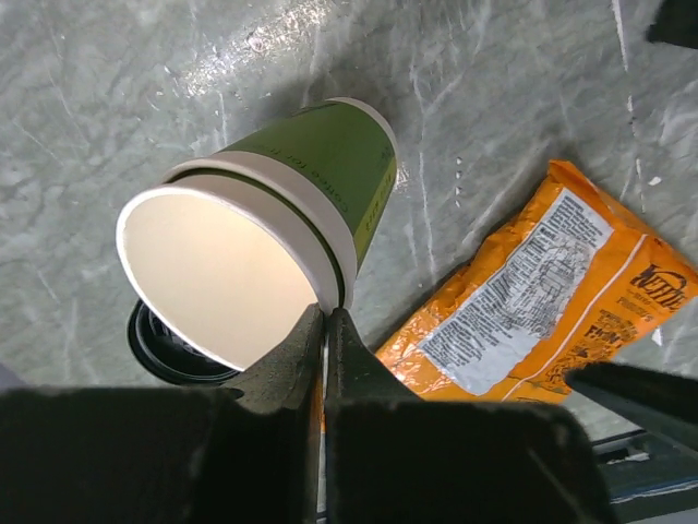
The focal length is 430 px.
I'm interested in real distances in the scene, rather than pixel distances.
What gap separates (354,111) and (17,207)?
24.0 cm

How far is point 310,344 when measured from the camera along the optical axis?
0.106m

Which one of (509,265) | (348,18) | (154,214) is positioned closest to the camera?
(154,214)

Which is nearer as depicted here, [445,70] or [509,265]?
[445,70]

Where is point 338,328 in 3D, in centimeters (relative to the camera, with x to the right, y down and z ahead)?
(-0.2, 1.8, 11.9)

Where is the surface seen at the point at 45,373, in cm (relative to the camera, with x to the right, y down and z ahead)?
(-26.1, 9.4, 36.5)

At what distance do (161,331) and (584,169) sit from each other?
0.302m

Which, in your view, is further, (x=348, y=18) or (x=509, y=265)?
(x=509, y=265)

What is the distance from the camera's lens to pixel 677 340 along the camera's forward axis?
340mm

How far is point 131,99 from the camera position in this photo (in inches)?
9.69

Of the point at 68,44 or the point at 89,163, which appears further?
the point at 89,163

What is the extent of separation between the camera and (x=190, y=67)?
9.32 inches

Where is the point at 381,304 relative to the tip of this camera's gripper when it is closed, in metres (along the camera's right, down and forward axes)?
(0.031, 0.012, 0.173)

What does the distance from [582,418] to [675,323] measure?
120mm

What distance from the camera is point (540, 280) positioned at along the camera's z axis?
0.266 metres

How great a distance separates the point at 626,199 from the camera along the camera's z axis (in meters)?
0.276

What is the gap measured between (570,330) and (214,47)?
28.8cm

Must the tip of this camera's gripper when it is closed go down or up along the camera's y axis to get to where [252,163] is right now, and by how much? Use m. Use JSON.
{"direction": "up", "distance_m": 0.051}

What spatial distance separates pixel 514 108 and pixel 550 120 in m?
0.024

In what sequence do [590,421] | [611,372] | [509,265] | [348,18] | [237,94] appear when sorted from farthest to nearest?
[590,421]
[509,265]
[237,94]
[348,18]
[611,372]

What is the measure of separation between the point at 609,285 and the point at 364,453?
30.8cm

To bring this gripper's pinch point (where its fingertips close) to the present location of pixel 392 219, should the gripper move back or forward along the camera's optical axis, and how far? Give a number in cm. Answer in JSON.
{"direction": "forward", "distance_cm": 13.6}

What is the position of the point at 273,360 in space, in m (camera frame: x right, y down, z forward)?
(-0.016, 0.021, 0.095)

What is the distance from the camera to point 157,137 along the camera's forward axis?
10.13 inches

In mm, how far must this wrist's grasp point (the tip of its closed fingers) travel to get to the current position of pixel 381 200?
67

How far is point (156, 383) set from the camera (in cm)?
36.9

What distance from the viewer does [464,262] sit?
303mm
